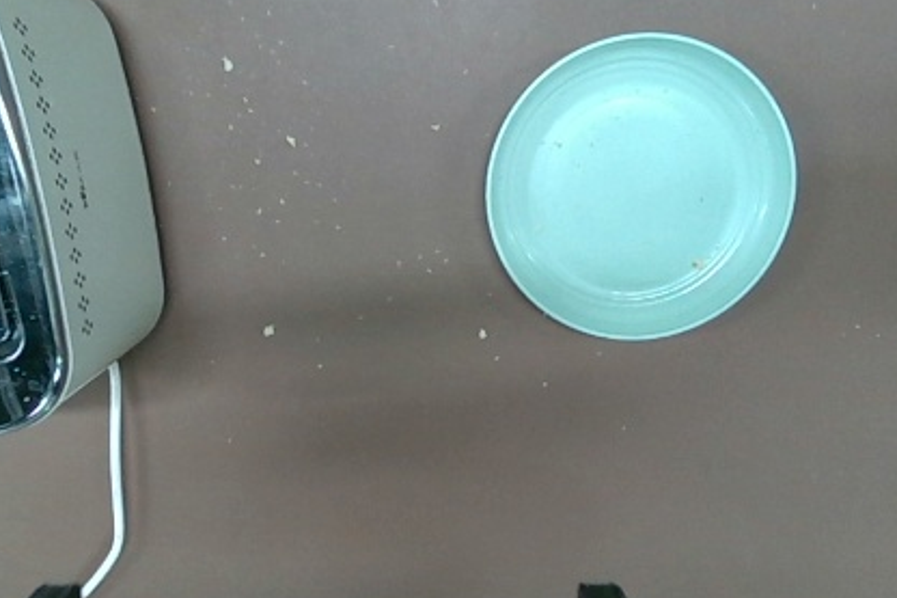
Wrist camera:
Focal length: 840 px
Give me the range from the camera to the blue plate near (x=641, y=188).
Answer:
It's roughly 55.4 cm from the lens.
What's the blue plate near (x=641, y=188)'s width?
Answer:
The blue plate near (x=641, y=188): about 19.6 cm.
